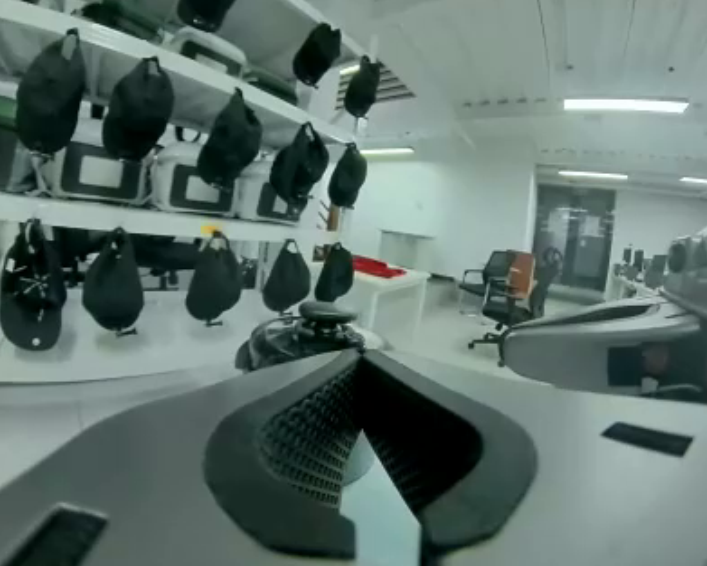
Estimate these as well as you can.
the spot at pixel 132,386 z distance from camera = 0.62 m.
3D distance between the spot at pixel 528,136 and the spot at pixel 458,131 = 1.26 m.
the spot at pixel 458,131 vs the spot at pixel 172,96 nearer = The spot at pixel 172,96.
the spot at pixel 140,360 depth (from camera) = 0.67 m.
more distant of the spot at pixel 554,198 / the spot at pixel 528,136 = The spot at pixel 554,198.
depth reading for the spot at pixel 404,145 = 4.48 m.
